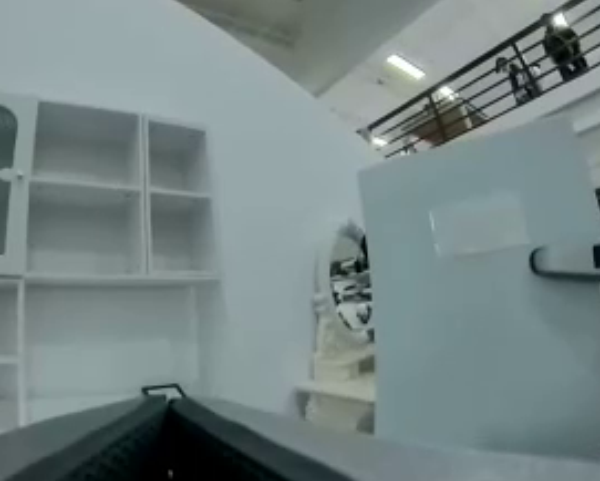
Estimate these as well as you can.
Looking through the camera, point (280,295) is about 1.7 meters away.
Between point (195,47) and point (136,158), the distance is 1.0 meters.
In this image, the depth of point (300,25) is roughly 4.7 meters.
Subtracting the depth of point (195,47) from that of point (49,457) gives -1.6 meters.
